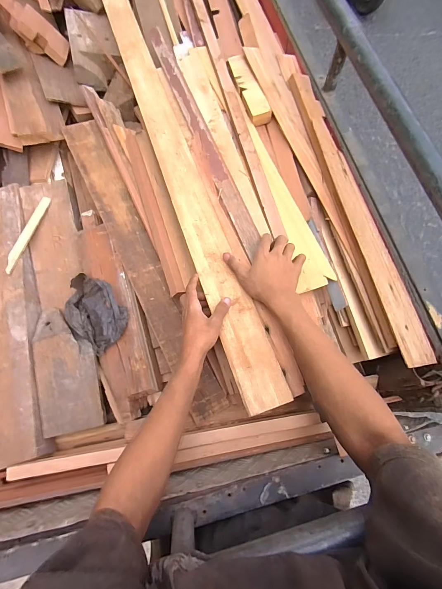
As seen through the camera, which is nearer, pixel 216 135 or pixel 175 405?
pixel 175 405

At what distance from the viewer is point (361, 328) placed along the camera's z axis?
60.5 centimetres

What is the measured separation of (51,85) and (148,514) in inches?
40.78

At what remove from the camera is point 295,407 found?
58.7 centimetres

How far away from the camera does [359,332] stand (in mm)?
609

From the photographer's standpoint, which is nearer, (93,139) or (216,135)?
(216,135)

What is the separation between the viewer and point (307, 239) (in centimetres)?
61.5

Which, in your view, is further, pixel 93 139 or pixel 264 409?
pixel 93 139

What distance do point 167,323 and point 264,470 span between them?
1.069 ft

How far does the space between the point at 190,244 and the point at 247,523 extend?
46.8cm

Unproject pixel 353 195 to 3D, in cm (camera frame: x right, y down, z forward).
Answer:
(28.9, -21.7, 64.6)

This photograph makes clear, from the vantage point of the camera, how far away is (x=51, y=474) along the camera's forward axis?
0.512 metres

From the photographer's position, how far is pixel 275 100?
73.8 centimetres

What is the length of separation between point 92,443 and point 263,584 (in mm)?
466

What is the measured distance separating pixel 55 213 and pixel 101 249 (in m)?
0.174

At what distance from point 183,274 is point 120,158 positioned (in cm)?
36.6

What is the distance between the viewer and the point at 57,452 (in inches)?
23.68

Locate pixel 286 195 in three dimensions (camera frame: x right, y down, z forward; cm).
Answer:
(14.6, -22.0, 66.1)

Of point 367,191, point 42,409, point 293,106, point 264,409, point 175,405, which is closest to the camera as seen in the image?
point 175,405

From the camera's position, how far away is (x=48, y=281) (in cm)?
70.8

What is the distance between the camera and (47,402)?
22.95 inches

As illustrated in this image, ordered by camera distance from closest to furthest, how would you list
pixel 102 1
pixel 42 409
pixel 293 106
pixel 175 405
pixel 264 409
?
pixel 175 405
pixel 264 409
pixel 42 409
pixel 293 106
pixel 102 1

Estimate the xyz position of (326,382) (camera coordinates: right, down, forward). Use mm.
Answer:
(144, 119, 402)
